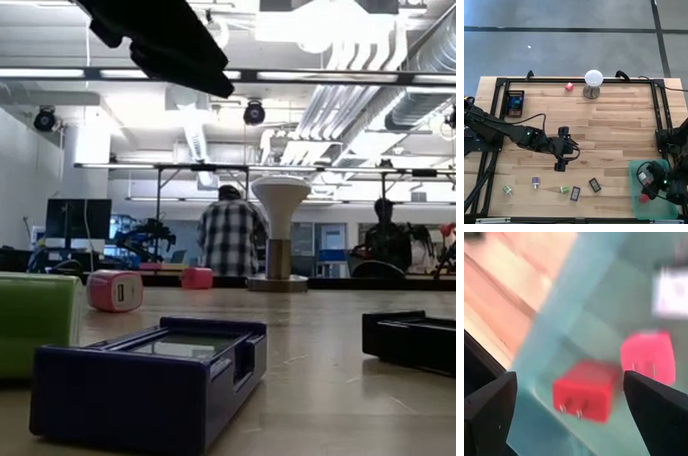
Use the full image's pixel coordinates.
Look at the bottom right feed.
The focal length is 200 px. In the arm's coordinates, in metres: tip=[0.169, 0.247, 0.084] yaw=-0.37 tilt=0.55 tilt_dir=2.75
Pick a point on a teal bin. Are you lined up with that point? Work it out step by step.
Teal bin: pixel (557, 306)
Where the gripper would land: (621, 334)
Offset right in the image ≈ -0.068 m
Offset up in the image ≈ 0.020 m
Image right, in the arm's axes = (cos(yaw), sin(yaw)) = (cos(-0.37), sin(-0.37)) = (0.932, -0.362)
Image up, in the arm's axes = (-sin(yaw), cos(yaw)) = (0.362, 0.932)
Move = offset right × image right + offset up × image up = -0.068 × (0.932, -0.362) + 0.020 × (0.362, 0.932) = (-0.056, 0.043) m
Goal = tip + move = (0.169, 0.247) + (-0.056, 0.043) = (0.113, 0.290) m
Length of the move = √((-0.056)² + 0.043²) = 0.071 m
Lined up (within 0.02 m)? 0.071 ≥ 0.02, so no
